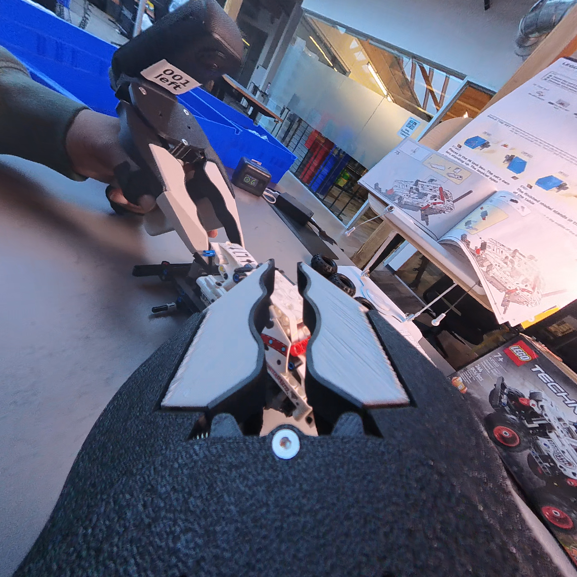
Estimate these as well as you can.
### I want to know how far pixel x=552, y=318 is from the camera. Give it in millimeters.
1380 mm.

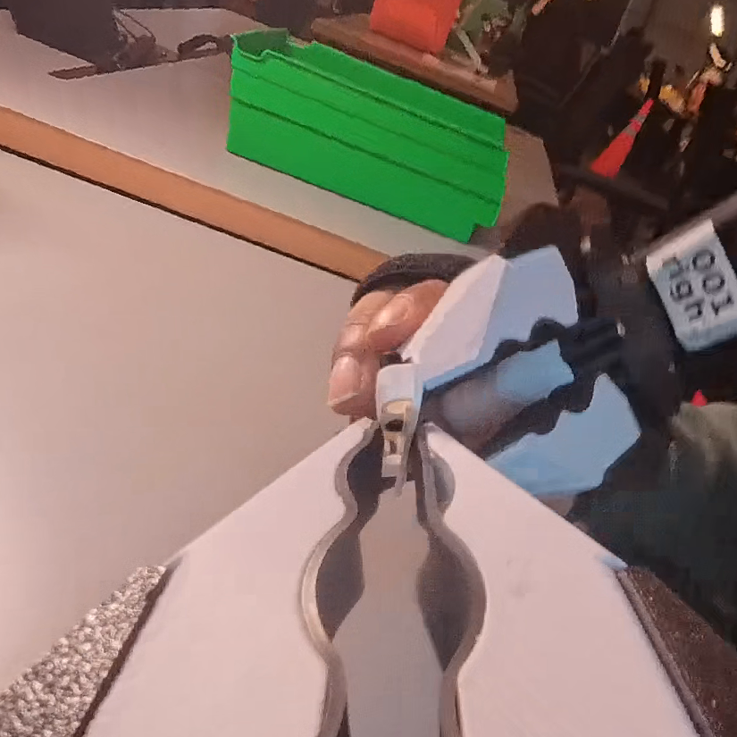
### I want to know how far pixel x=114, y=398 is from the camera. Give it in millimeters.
427 mm.

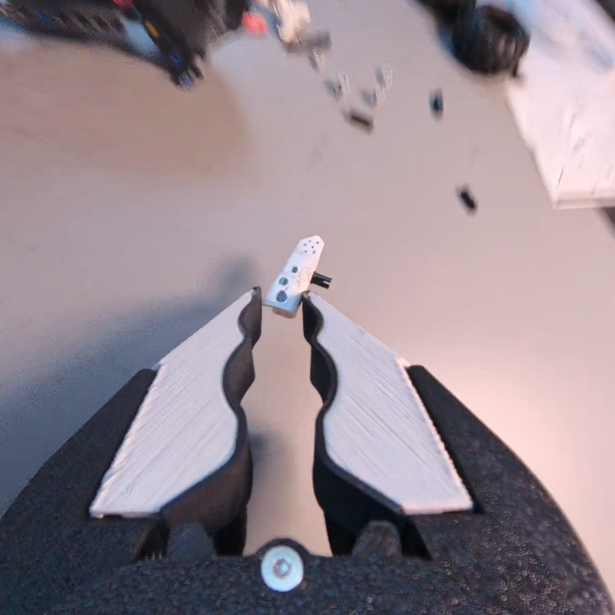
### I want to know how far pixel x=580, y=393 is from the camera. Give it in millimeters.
227 mm.

